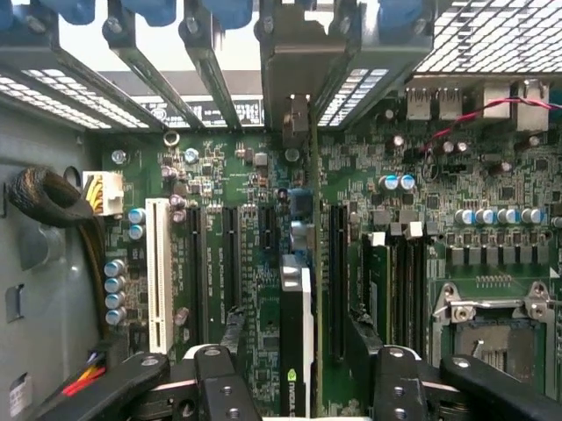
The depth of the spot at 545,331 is 20.9cm.
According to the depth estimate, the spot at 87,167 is 19.5cm from the camera.
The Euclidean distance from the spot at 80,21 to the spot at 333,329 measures 18.3cm.
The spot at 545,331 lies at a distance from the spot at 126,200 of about 26.3cm.
